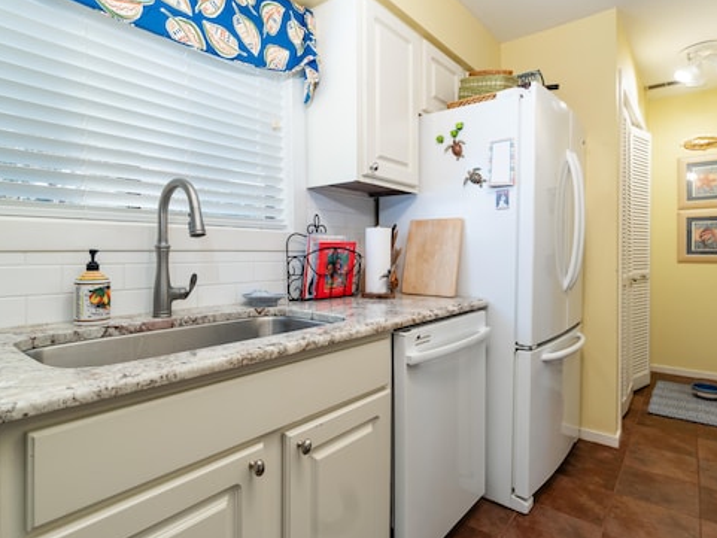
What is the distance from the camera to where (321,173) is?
188 centimetres

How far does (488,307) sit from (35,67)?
1814 millimetres

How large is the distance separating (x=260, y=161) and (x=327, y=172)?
293mm

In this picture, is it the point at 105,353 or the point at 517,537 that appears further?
the point at 517,537

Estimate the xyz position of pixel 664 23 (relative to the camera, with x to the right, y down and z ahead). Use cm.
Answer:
(192, -154, 248)

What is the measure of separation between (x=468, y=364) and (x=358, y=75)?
1293 millimetres

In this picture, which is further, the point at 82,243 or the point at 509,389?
the point at 509,389

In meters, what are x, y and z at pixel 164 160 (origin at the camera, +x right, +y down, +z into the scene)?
(-0.70, -0.39, 1.52)

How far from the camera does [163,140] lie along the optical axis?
151 centimetres

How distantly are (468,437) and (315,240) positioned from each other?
3.44 ft

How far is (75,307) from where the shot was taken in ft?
4.02

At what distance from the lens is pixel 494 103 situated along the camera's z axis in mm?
1825

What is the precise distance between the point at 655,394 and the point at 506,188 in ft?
8.49

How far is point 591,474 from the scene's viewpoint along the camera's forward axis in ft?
6.74

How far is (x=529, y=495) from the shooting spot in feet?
5.75

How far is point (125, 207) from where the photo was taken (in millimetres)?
1411

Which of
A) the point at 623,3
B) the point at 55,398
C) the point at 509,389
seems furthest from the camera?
the point at 623,3

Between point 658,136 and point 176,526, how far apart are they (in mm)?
4595

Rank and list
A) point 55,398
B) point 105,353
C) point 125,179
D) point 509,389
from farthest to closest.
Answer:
point 509,389 > point 125,179 > point 105,353 > point 55,398

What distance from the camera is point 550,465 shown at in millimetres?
1939

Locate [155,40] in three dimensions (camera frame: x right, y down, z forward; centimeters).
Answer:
(-72, -81, 149)

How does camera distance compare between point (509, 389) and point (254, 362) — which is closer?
point (254, 362)

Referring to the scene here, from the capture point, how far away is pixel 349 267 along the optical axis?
1924 mm
